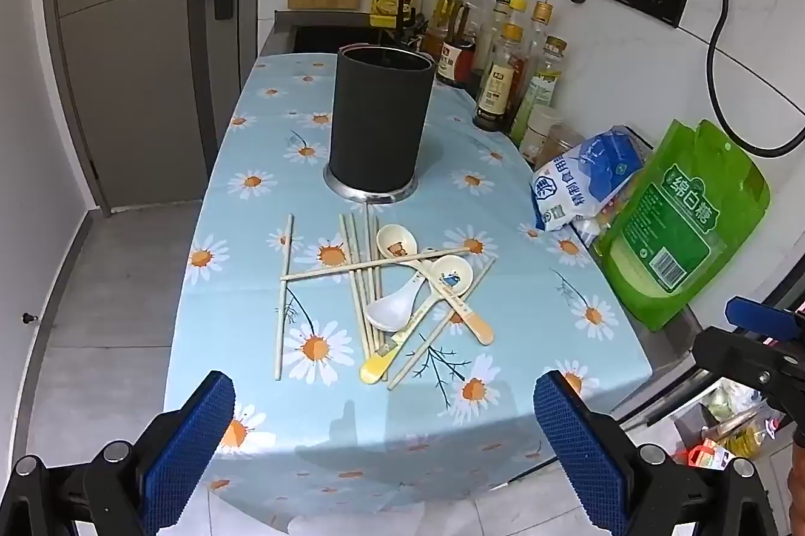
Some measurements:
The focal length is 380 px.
(1) To grasp the black cylindrical utensil holder, what opening width is needed in cm?
Solution: I'd say 9.9 cm.
(2) Estimate the camera's range to the blue-white packet. (in cm)
Solution: The depth is 44.7 cm.
(3) Identify the one closer to the camera: the black cylindrical utensil holder or the white spoon @ column 393, row 239.
Solution: Looks like the black cylindrical utensil holder.
